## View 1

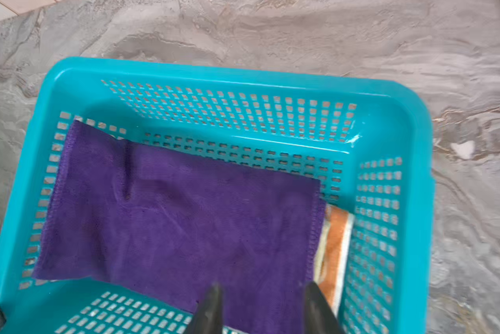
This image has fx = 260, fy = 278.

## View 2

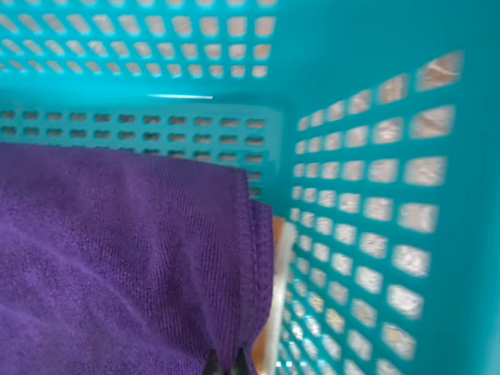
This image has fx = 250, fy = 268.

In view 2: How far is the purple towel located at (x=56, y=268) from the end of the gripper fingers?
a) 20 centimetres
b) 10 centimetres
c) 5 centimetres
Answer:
b) 10 centimetres
